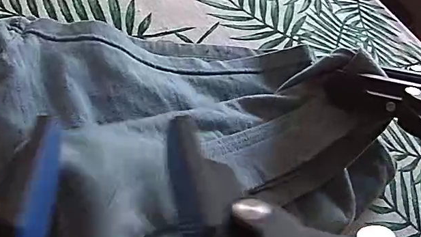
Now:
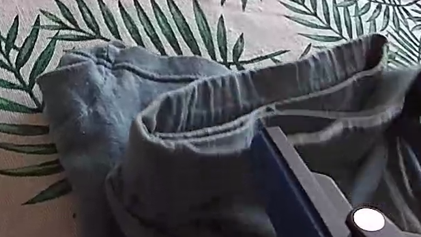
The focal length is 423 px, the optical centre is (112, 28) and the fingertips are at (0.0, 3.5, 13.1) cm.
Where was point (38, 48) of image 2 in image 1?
out of view
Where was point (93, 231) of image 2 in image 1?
out of view
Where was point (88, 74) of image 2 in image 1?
out of view
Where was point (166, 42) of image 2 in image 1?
[78, 19]
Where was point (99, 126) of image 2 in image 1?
[3, 69]
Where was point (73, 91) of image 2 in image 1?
out of view
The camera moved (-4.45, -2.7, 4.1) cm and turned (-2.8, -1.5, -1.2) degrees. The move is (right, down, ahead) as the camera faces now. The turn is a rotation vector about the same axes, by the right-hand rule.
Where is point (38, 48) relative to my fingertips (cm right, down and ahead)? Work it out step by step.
Match in image 1: out of view, so can't triangulate
Depth by eye ≈ 21.6 cm
Right of the camera = (x − centre x) × depth ÷ focal length = (38 − 112) × 21.6 ÷ 423 = -3.8 cm
Down from the camera = (y − centre y) × depth ÷ focal length = (48 − 28) × 21.6 ÷ 423 = 1.0 cm
From the fingertips = (right, down, depth) − fingertips = (-3.8, 1.0, 21.6) − (0.0, 3.5, 13.1) = (-3.8, -2.5, 8.5) cm
Would the fingertips close on that exact spot? no
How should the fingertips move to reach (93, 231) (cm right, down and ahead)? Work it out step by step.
Match in image 1: out of view, so can't triangulate
Depth by eye ≈ 14.7 cm
Right of the camera ≈ -0.7 cm
Down from the camera ≈ 7.7 cm
From the fingertips = (right, down, depth) − fingertips = (-0.7, 7.7, 14.7) − (0.0, 3.5, 13.1) = (-0.7, 4.2, 1.6) cm
Would the fingertips close on that exact spot? no
